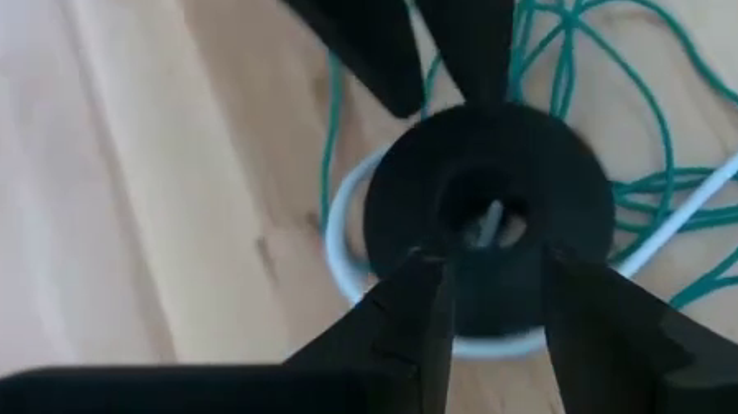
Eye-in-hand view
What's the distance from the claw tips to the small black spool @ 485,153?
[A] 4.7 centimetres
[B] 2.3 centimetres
A
